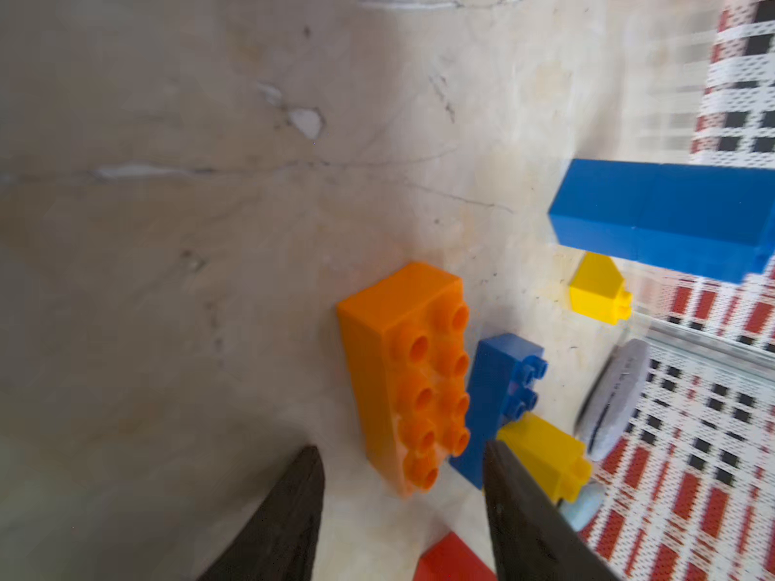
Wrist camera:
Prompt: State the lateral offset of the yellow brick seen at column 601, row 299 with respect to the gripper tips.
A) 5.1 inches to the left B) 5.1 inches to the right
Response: B

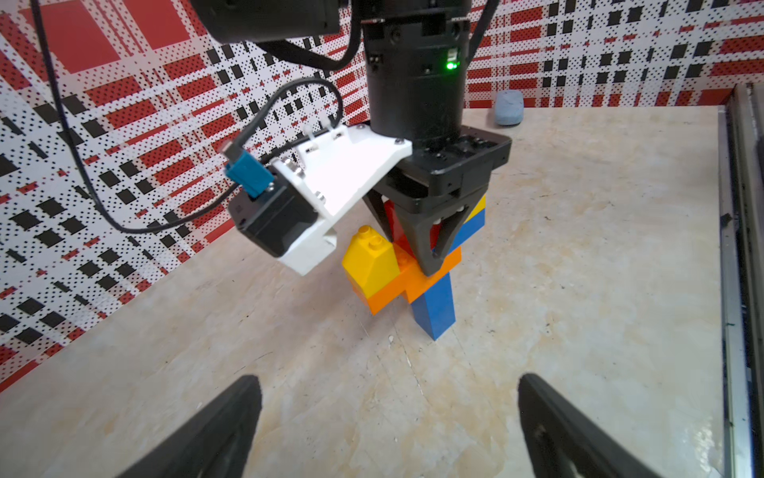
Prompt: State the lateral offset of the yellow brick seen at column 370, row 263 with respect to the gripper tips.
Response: 0.4 inches to the left

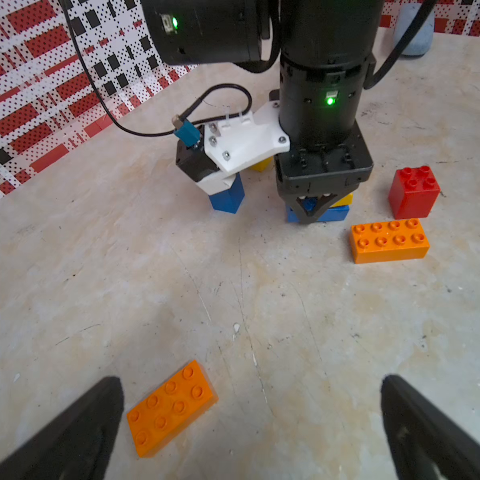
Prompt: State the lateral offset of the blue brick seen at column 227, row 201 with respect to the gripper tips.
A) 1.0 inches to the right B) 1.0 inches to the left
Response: B

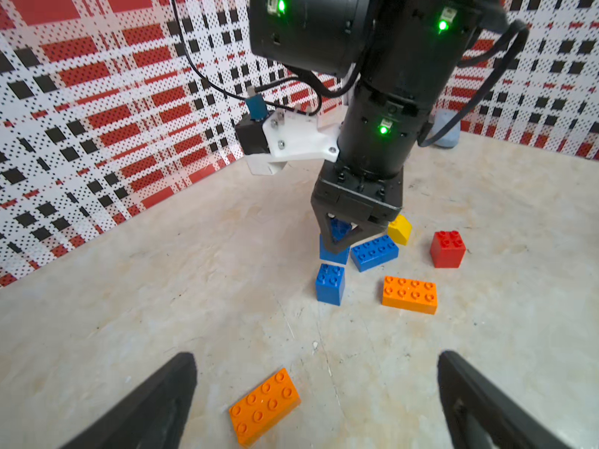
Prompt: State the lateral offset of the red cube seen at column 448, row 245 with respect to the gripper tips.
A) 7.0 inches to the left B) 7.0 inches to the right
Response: B

